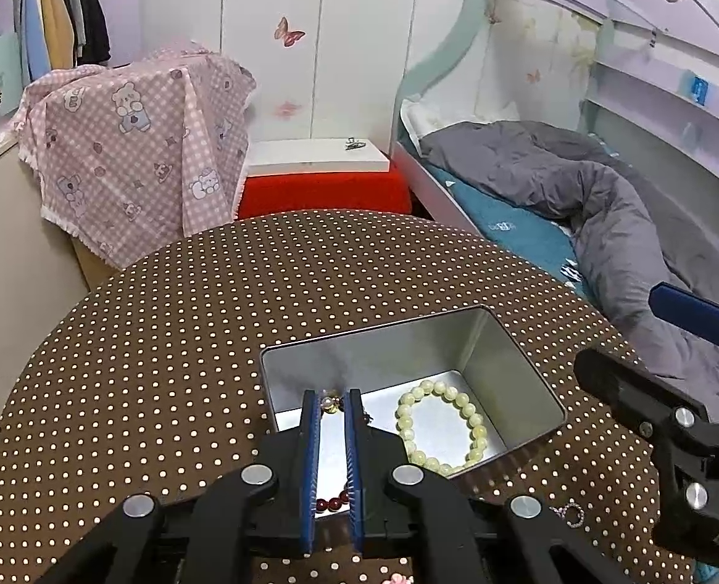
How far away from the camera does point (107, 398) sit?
0.707 feet

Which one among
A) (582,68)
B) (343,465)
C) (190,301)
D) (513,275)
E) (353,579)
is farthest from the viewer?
(582,68)

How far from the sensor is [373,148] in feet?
5.017

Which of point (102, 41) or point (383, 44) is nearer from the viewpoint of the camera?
point (102, 41)

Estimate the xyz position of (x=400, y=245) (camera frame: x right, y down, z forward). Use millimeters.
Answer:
(43, -48, 390)

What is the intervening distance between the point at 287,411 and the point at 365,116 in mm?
1597

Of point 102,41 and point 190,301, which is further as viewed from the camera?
point 102,41

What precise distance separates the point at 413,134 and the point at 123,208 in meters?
1.124

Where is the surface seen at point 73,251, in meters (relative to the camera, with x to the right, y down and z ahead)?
(-0.863, -0.133, 0.916)

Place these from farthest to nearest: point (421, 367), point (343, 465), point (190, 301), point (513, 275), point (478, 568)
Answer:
point (513, 275), point (190, 301), point (421, 367), point (343, 465), point (478, 568)

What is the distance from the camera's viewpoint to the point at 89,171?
0.758m

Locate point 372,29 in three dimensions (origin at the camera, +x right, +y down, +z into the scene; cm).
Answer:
(7.5, -109.4, 132.1)

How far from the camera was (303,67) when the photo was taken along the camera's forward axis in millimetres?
1370

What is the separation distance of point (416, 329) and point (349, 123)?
5.139 feet

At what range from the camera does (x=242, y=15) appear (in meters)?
1.156

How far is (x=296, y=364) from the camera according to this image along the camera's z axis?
0.201 m

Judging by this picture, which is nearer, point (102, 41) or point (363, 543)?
point (363, 543)

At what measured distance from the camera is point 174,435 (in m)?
0.207

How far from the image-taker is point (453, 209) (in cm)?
121.0

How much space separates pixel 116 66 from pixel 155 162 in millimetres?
722

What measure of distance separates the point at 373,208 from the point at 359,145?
0.959ft

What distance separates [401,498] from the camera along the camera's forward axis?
72 mm

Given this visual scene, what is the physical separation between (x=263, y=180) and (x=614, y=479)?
1.338m
